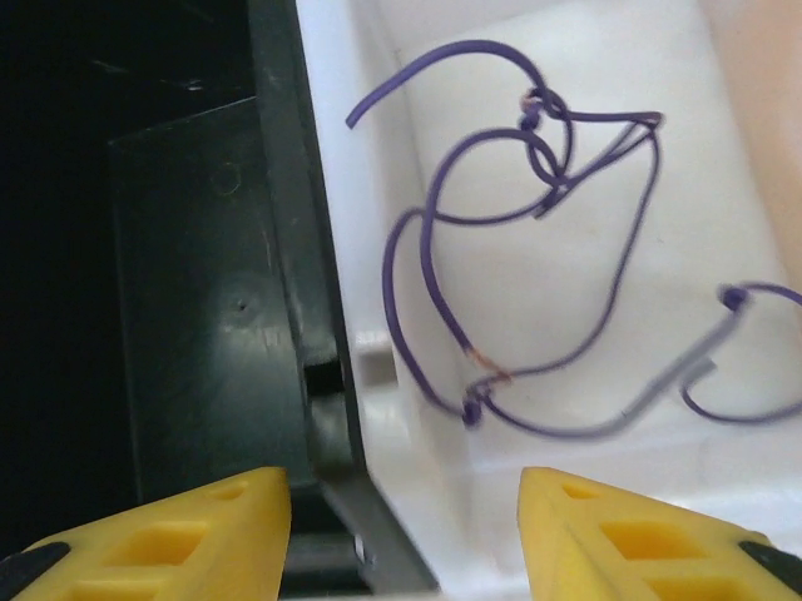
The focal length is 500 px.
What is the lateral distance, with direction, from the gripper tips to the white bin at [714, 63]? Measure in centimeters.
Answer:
Roughly 9.7 cm right for the white bin at [714, 63].
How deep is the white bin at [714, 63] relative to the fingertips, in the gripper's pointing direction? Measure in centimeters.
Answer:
10.0 cm from the fingertips.
